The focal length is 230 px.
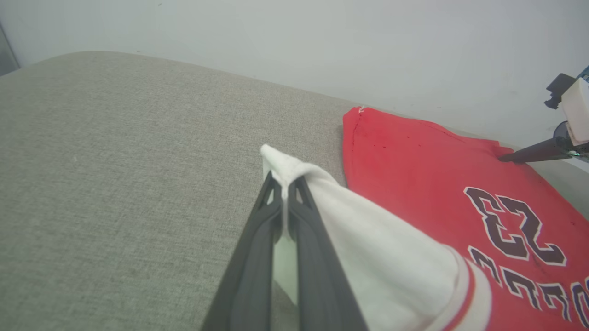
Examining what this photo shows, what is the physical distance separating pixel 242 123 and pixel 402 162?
7.38 inches

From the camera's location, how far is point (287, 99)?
13.19 inches

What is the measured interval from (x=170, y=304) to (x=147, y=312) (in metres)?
0.011

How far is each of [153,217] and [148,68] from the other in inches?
10.55

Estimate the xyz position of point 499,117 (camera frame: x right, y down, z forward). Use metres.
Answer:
(0.549, -0.103, 0.582)

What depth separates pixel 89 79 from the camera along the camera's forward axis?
265mm

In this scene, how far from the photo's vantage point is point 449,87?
0.541 m

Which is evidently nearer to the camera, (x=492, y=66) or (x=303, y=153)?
(x=303, y=153)

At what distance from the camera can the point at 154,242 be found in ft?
0.451

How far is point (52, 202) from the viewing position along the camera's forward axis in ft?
0.462

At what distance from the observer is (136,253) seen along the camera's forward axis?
0.429ft

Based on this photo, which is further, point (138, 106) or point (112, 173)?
point (138, 106)

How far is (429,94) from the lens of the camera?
0.556m

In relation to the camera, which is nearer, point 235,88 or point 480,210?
point 480,210

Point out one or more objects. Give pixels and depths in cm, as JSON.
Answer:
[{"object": "pale wall", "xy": [321, 46], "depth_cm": 50.0}]

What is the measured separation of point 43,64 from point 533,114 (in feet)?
3.322

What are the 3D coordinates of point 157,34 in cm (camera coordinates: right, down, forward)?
(-30.6, -27.5, 50.1)

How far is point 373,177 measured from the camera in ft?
0.737
